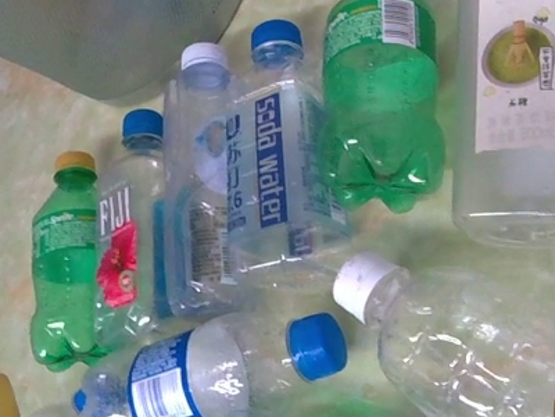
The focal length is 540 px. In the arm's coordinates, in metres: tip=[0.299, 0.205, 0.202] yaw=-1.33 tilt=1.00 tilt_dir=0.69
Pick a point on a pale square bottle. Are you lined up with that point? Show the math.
Pale square bottle: pixel (530, 175)
Going straight down, the gripper lands at: (492, 405)
Gap right in the image ≈ 0.030 m
Gap up in the image ≈ 0.080 m
Image right, in the arm's axes = (cos(yaw), sin(yaw)) = (cos(-1.33), sin(-1.33)) = (0.238, -0.971)
Image up, in the arm's axes = (-sin(yaw), cos(yaw)) = (0.971, 0.238)
Move = gap right × image right + gap up × image up = 0.030 × (0.238, -0.971) + 0.080 × (0.971, 0.238) = (0.085, -0.010) m
New position = tip + move = (0.299, 0.205) + (0.085, -0.010) = (0.384, 0.195) m
Distance to move = √(0.085² + (-0.010)²) = 0.086 m
Lined up (within 0.02 m)? 0.086 ≥ 0.02, so no
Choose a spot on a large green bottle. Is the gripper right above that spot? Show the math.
Large green bottle: pixel (383, 136)
Going straight down, the gripper lands at: (492, 405)
Gap right in the image ≈ -0.026 m
Gap up in the image ≈ 0.113 m
Image right, in the arm's axes = (cos(yaw), sin(yaw)) = (cos(-1.33), sin(-1.33)) = (0.238, -0.971)
Image up, in the arm's axes = (-sin(yaw), cos(yaw)) = (0.971, 0.238)
Move = gap right × image right + gap up × image up = -0.026 × (0.238, -0.971) + 0.113 × (0.971, 0.238) = (0.104, 0.052) m
New position = tip + move = (0.299, 0.205) + (0.104, 0.052) = (0.403, 0.257) m
Distance to move = √(0.104² + 0.052²) = 0.116 m
Lined up (within 0.02 m)? 0.116 ≥ 0.02, so no
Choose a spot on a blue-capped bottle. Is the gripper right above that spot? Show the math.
Blue-capped bottle: pixel (287, 220)
Going straight down, the gripper lands at: (492, 405)
Gap right in the image ≈ -0.081 m
Gap up in the image ≈ 0.087 m
Image right, in the arm's axes = (cos(yaw), sin(yaw)) = (cos(-1.33), sin(-1.33)) = (0.238, -0.971)
Image up, in the arm's axes = (-sin(yaw), cos(yaw)) = (0.971, 0.238)
Move = gap right × image right + gap up × image up = -0.081 × (0.238, -0.971) + 0.087 × (0.971, 0.238) = (0.065, 0.099) m
New position = tip + move = (0.299, 0.205) + (0.065, 0.099) = (0.364, 0.304) m
Distance to move = √(0.065² + 0.099²) = 0.118 m
Lined up (within 0.02 m)? 0.118 ≥ 0.02, so no
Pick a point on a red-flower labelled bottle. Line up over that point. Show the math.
Red-flower labelled bottle: pixel (129, 306)
Going straight down, the gripper lands at: (492, 405)
Gap right in the image ≈ -0.193 m
Gap up in the image ≈ 0.060 m
Image right, in the arm's axes = (cos(yaw), sin(yaw)) = (cos(-1.33), sin(-1.33)) = (0.238, -0.971)
Image up, in the arm's axes = (-sin(yaw), cos(yaw)) = (0.971, 0.238)
Move = gap right × image right + gap up × image up = -0.193 × (0.238, -0.971) + 0.060 × (0.971, 0.238) = (0.012, 0.202) m
New position = tip + move = (0.299, 0.205) + (0.012, 0.202) = (0.311, 0.407) m
Distance to move = √(0.012² + 0.202²) = 0.202 m
Already lined up (within 0.02 m)? 0.202 ≥ 0.02, so no
